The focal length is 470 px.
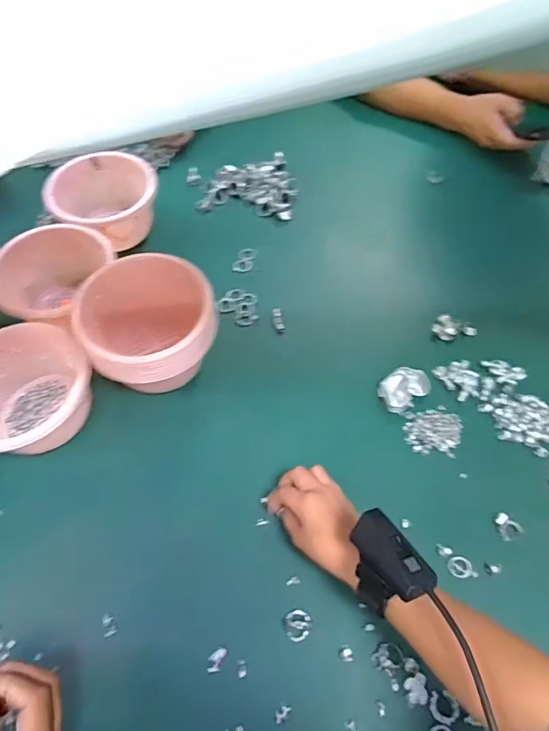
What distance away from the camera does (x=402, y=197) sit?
0.91 metres

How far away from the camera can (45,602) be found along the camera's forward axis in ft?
1.56

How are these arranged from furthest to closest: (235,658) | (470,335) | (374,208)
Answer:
1. (374,208)
2. (470,335)
3. (235,658)

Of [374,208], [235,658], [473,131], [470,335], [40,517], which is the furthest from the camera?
[374,208]

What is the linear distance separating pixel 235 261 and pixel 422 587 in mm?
511

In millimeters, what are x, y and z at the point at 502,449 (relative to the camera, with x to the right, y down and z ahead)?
(270, 100, 555)

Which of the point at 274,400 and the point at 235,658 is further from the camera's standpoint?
the point at 274,400

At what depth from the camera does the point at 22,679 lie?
333 millimetres

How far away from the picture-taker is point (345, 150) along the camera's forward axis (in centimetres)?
91.5

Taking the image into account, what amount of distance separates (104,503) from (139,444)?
7.5 centimetres

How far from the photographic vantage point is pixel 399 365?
61.1 centimetres

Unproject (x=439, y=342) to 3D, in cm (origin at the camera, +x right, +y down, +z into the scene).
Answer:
(22.5, -3.1, 63.7)

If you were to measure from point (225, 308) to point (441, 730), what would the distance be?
0.52 metres

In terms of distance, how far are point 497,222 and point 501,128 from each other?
0.15m

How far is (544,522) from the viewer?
0.51 m

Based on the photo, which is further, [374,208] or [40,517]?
[374,208]

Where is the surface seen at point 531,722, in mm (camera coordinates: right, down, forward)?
(164, 227, 298)

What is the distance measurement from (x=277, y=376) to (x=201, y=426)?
11.5cm

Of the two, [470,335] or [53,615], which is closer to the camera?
[53,615]

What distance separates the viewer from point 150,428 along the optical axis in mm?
567

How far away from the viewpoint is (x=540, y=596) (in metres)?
0.48

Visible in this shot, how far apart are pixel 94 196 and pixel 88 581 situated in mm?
544

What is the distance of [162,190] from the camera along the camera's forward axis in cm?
76.3
